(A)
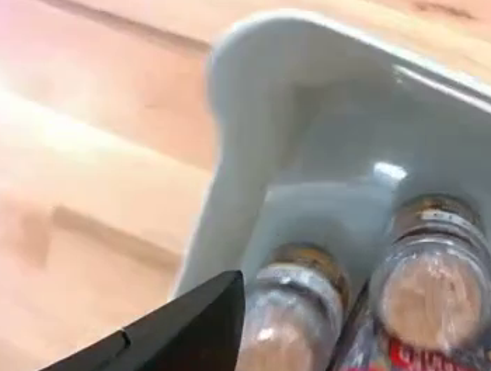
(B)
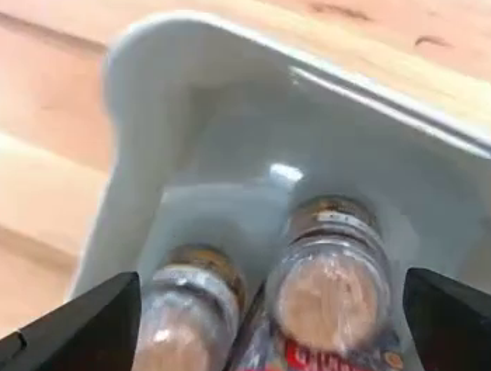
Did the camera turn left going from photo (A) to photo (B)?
no
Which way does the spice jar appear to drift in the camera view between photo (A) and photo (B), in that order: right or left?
left
